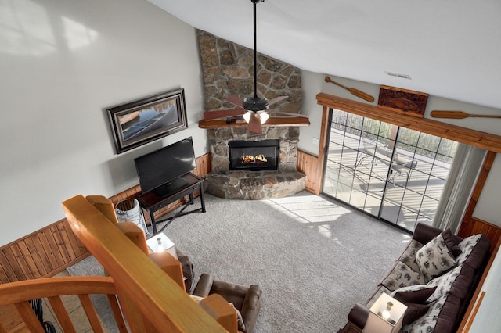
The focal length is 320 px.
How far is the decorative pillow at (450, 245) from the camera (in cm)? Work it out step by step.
Opposite edges: (444, 230), (458, 255)
Physical size: about 37.4 cm
Size in the image = sqrt((458 - 444)^2 + (255 - 230)^2) = 29 px
Depth = focal length * physical size / size in the image = 320 * 37.4 / 29 = 412.7 cm
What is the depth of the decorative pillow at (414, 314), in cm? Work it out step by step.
Opposite edges: (403, 325), (429, 306)
Physical size: about 34.2 cm
Size in the image = sqrt((429 - 403)^2 + (325 - 306)^2) = 32 px
Depth = focal length * physical size / size in the image = 320 * 34.2 / 32 = 342.0 cm
